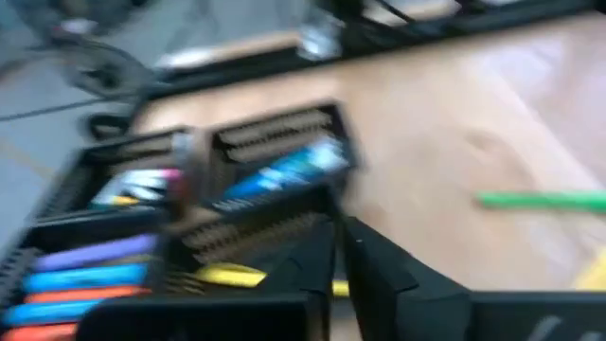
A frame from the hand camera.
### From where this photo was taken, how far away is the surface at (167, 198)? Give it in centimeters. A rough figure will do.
28 cm

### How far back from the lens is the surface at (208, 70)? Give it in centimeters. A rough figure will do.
52 cm

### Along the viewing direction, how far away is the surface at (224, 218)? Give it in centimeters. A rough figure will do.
27 cm

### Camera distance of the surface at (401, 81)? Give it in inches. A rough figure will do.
16 in

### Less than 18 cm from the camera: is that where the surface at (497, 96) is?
no

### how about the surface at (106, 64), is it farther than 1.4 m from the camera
yes

